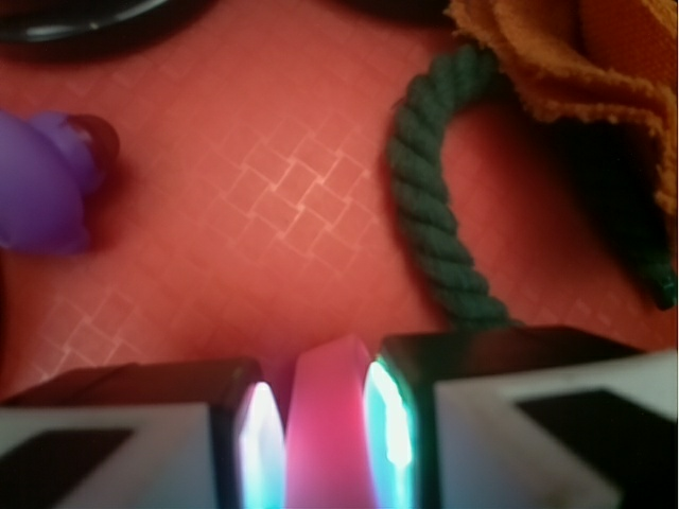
Find the distance between the orange cloth near (573, 53) and the camera. Give it in meters. It's about 0.076 m away.
Find the distance between the spot at pixel (501, 202) and the camera. Give it in meters. It's roughly 0.090 m from the lens.
Give me the range from the camera to the spot at pixel (512, 73). Give it in meters. It's roughly 0.076 m from the lens.
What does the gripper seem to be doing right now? Grasping a pink object
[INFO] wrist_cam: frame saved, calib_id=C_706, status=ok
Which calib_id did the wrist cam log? C_706
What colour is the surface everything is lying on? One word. Red
Estimate the camera's range to the spot at pixel (487, 256). Give it in meters. The camera is 0.089 m from the spot at pixel (487, 256).
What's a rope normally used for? Tying or pulling things
